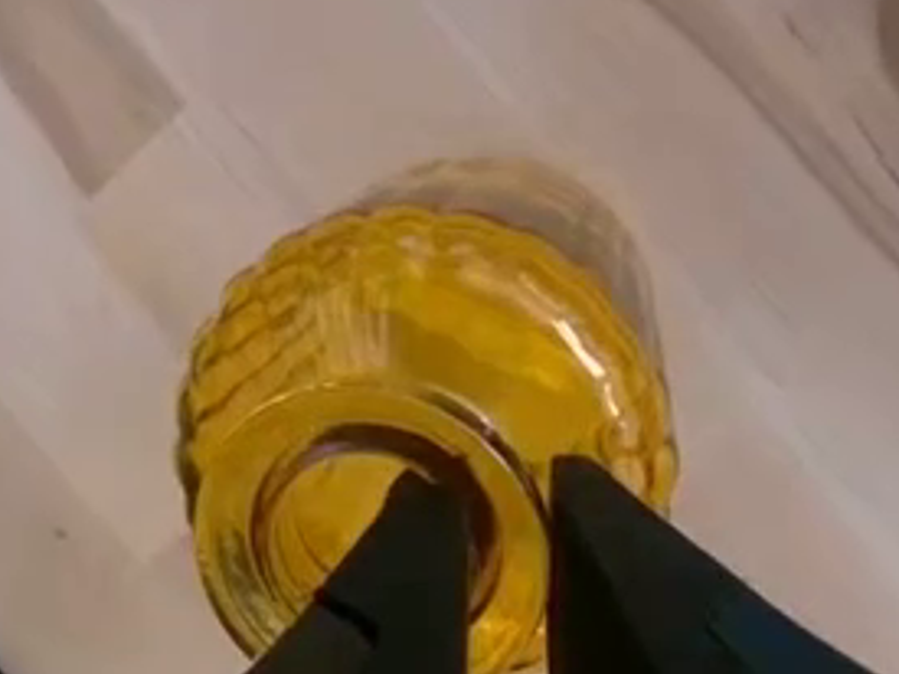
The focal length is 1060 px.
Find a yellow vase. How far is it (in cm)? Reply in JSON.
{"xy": [429, 338], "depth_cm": 11.4}
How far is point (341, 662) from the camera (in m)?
0.07
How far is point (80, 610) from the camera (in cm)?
25.6
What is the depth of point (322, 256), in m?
0.12
